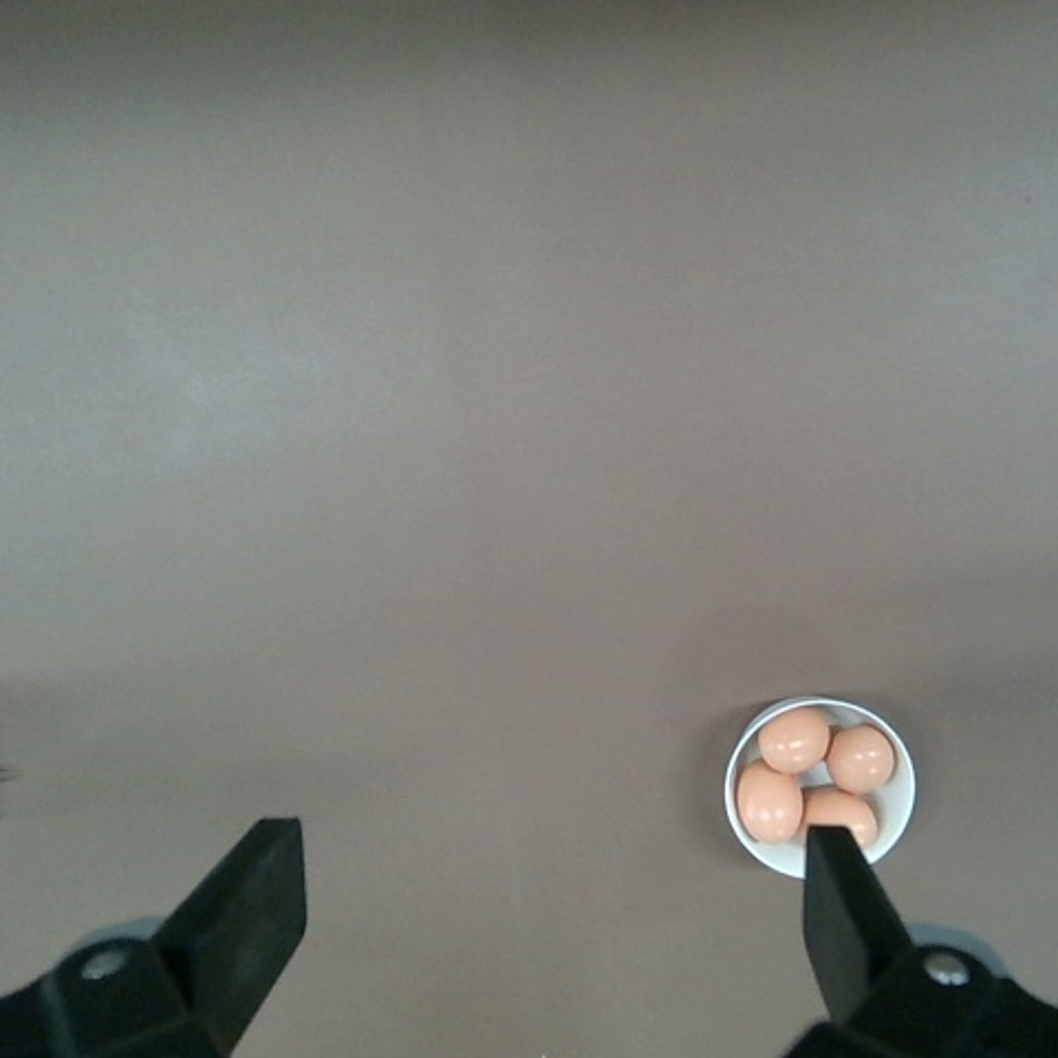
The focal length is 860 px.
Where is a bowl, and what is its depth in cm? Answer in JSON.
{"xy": [893, 799], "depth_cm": 54.0}
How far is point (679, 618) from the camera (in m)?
0.570
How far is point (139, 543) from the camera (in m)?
0.577
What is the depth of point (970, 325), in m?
0.541
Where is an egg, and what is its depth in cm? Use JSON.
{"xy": [768, 794], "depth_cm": 53.2}
